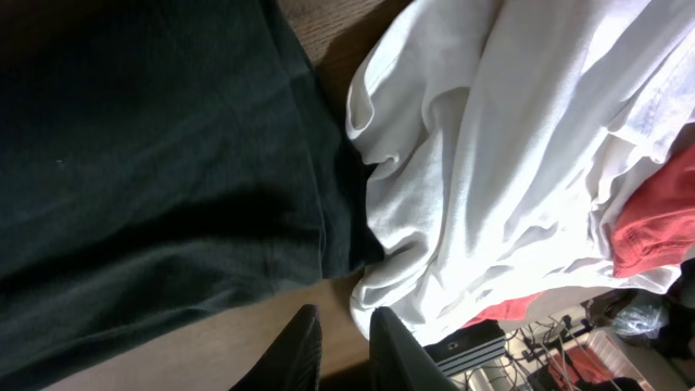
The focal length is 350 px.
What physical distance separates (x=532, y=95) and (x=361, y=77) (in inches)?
2.41

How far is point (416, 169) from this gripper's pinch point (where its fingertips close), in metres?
0.074

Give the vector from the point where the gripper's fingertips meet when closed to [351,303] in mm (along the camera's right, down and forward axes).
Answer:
(5, 36, 133)

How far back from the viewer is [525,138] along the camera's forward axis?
0.124 metres

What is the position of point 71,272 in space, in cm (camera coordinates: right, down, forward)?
(-11.7, 3.3, 14.9)

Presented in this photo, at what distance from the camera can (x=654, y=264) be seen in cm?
27.4

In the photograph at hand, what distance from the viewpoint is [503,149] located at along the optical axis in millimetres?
129

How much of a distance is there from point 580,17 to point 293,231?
13.2cm

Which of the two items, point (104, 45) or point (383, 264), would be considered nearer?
point (104, 45)

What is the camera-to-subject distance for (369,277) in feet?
0.645

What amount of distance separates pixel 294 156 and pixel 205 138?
0.116 feet

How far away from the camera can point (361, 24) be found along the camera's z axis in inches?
5.12

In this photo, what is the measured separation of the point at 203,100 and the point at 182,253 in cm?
7.5

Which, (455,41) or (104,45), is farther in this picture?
(455,41)

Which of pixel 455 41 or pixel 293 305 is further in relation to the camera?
pixel 293 305

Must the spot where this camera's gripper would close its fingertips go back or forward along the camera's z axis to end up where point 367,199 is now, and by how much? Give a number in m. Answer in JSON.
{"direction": "forward", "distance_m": 0.067}

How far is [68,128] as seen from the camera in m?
0.107

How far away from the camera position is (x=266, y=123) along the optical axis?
130 mm

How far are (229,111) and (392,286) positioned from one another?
12.6cm

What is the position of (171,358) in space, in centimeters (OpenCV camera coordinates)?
(-12.1, 11.5, 24.3)

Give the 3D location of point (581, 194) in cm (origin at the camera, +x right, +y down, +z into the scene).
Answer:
(15.0, 0.0, 22.1)

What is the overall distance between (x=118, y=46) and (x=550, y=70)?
12.9 centimetres

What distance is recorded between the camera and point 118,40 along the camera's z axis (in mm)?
96

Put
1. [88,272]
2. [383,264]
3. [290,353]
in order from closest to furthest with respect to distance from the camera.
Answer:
[290,353]
[88,272]
[383,264]

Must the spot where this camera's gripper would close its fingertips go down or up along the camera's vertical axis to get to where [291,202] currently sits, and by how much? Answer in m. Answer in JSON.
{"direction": "up", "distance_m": 0.031}

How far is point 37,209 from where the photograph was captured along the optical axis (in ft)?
0.412

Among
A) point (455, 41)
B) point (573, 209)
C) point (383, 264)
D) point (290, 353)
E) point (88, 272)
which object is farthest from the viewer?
point (573, 209)
